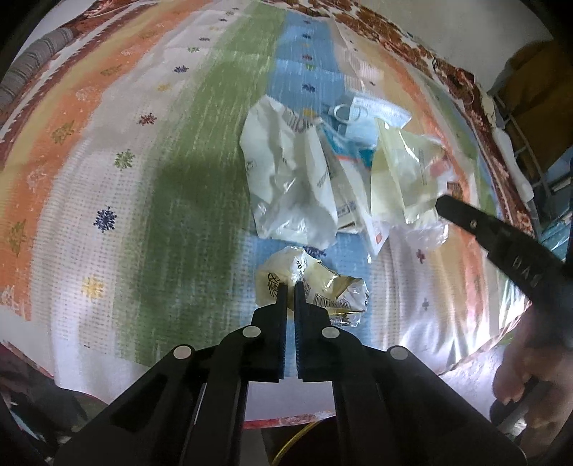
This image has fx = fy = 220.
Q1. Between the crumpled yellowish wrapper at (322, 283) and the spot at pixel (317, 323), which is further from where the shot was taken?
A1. the crumpled yellowish wrapper at (322, 283)

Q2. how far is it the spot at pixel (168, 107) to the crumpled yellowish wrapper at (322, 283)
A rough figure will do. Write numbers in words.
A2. twenty-three centimetres

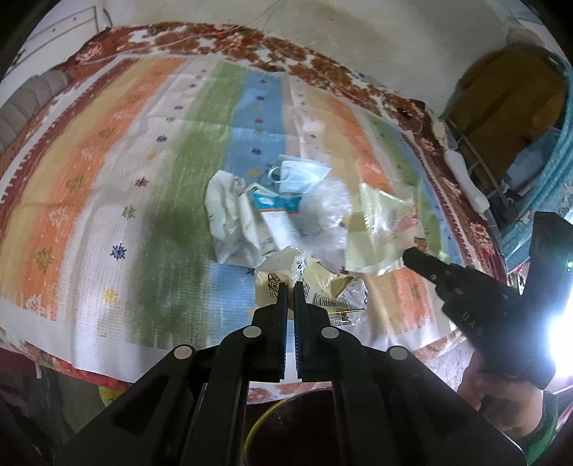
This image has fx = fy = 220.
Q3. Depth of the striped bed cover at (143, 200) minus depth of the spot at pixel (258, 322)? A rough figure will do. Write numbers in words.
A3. seventeen centimetres

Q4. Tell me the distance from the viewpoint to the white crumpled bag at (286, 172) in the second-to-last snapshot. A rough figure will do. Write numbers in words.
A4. fifteen centimetres

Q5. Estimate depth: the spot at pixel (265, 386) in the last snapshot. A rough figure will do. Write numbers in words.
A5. twenty-two centimetres

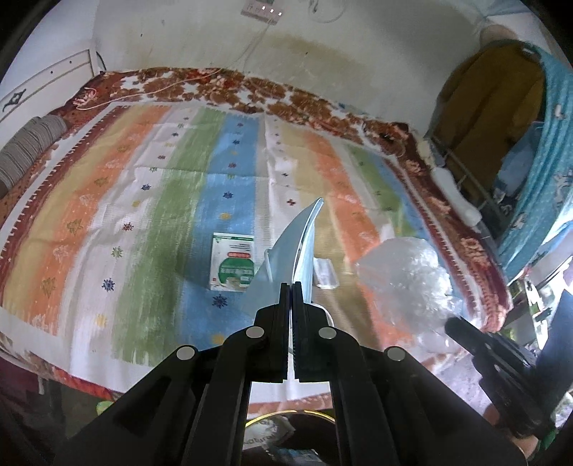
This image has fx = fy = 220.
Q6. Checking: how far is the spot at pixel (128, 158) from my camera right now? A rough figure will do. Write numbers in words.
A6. forty-one centimetres

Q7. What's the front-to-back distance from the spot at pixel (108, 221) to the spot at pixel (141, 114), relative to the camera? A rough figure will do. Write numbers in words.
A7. twenty-four centimetres

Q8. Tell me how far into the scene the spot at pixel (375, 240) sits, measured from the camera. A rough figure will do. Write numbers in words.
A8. fifty-one centimetres

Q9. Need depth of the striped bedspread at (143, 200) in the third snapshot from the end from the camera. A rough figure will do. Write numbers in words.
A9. fifteen centimetres

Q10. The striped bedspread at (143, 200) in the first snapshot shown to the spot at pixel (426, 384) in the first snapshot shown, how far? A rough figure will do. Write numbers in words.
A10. twenty-one centimetres

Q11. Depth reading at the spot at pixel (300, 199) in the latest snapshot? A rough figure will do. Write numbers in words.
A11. fifty-one centimetres

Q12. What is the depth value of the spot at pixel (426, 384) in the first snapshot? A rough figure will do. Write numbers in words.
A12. five centimetres

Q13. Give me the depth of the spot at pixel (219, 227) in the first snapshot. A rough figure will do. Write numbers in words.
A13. seventeen centimetres

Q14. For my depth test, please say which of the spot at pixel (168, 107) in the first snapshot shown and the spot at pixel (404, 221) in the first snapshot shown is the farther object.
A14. the spot at pixel (168, 107) in the first snapshot shown

